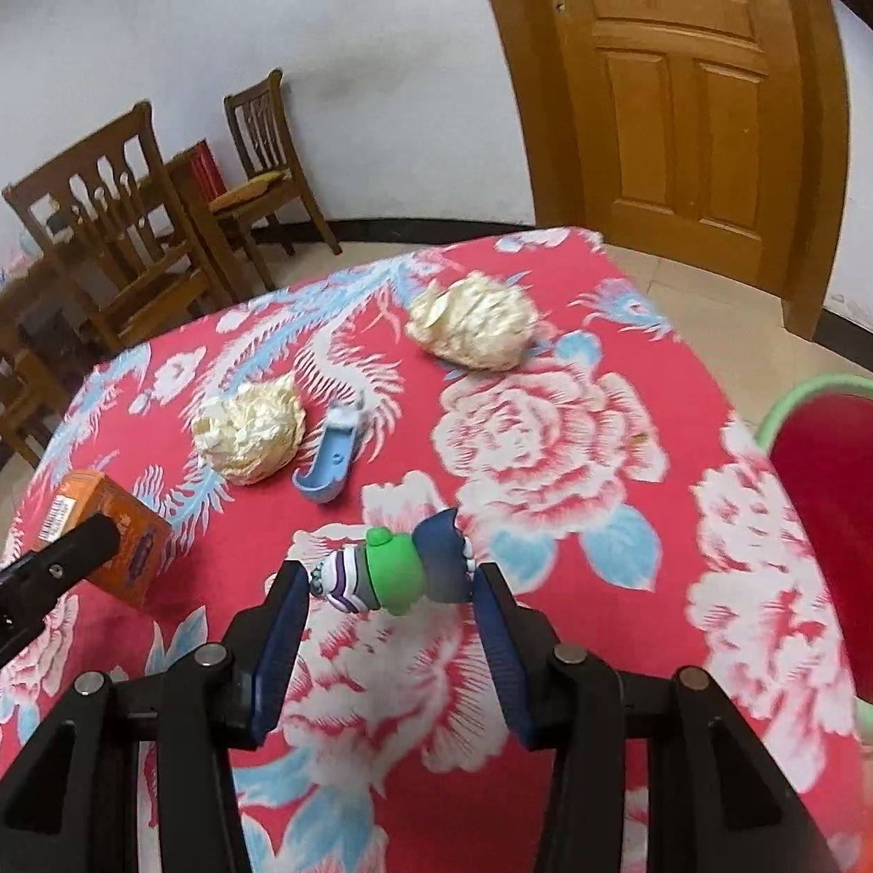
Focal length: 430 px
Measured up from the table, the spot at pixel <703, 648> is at 0 cm.
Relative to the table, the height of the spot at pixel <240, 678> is 9 cm.
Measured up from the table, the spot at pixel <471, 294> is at 5 cm.
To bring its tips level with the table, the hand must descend 4 cm.
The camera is 16 cm above the table.
